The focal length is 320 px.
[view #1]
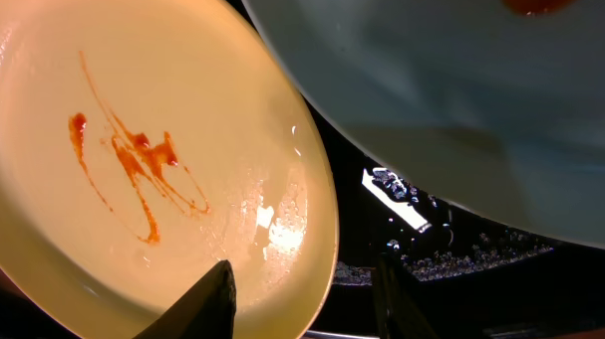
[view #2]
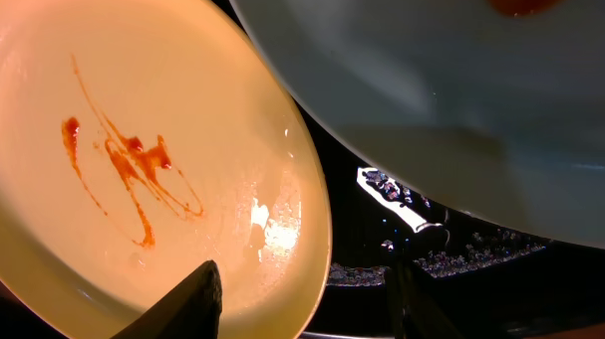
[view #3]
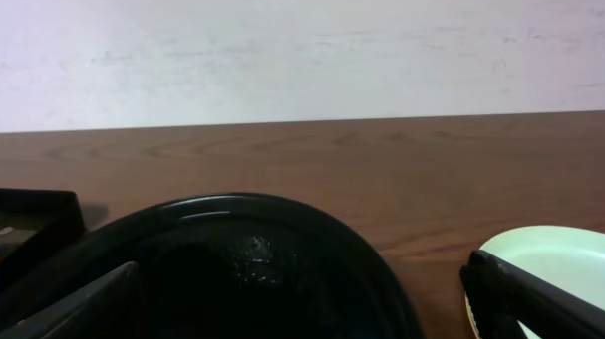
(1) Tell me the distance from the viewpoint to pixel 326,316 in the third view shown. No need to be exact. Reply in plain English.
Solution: It's 0.28 m away.
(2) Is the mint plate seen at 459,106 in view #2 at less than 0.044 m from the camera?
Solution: No.
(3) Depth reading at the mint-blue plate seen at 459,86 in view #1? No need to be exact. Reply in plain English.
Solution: It's about 0.09 m away.
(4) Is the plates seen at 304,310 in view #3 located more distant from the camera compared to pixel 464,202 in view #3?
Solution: No.
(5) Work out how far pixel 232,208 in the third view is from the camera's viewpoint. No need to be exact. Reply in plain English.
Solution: Approximately 0.38 m.
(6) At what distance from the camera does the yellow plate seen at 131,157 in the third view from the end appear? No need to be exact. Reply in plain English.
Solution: The camera is 0.14 m from the yellow plate seen at 131,157 in the third view from the end.
